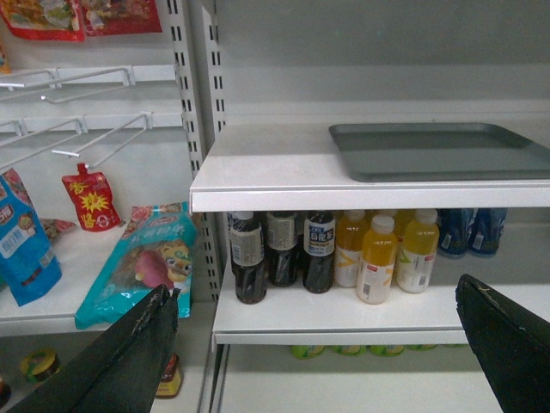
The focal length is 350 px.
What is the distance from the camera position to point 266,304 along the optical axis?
2.361 feet

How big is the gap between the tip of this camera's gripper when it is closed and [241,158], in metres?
0.53

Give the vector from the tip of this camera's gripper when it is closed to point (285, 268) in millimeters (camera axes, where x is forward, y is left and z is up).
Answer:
(640, 0, -95)

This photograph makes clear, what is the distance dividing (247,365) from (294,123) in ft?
2.02

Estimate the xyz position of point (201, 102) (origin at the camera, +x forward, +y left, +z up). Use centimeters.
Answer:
(80.8, 18.6, 25.8)

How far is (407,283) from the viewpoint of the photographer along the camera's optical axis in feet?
2.38

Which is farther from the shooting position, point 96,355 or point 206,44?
point 206,44

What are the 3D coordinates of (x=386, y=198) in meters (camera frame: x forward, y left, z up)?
(0.503, -0.152, 0.022)

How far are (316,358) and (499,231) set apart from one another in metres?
0.54

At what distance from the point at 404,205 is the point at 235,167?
10.79 inches

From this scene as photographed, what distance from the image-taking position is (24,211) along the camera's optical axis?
25.31 inches

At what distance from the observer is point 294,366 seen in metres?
0.88

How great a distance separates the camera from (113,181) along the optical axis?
0.87 m

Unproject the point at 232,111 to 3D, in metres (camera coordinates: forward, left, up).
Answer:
(0.797, 0.112, 0.234)

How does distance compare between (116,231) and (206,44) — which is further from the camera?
(116,231)

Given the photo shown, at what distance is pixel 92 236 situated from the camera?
2.813 ft

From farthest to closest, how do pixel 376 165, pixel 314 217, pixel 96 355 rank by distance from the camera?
pixel 314 217
pixel 376 165
pixel 96 355

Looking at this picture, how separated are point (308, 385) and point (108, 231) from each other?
0.63 metres

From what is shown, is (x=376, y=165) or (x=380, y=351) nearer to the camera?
(x=376, y=165)

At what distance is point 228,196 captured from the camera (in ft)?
1.66

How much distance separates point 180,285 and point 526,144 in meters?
0.68

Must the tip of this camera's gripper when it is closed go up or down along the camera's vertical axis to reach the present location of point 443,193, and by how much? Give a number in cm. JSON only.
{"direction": "up", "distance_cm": 5.2}

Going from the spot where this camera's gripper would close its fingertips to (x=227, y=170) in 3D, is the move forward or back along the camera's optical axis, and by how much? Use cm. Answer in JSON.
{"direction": "forward", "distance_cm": 47.1}

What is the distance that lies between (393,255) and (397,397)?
388mm

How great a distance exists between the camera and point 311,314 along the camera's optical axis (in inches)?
27.31

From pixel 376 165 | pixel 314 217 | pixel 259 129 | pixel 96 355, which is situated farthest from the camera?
pixel 259 129

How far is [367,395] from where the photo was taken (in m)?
0.81
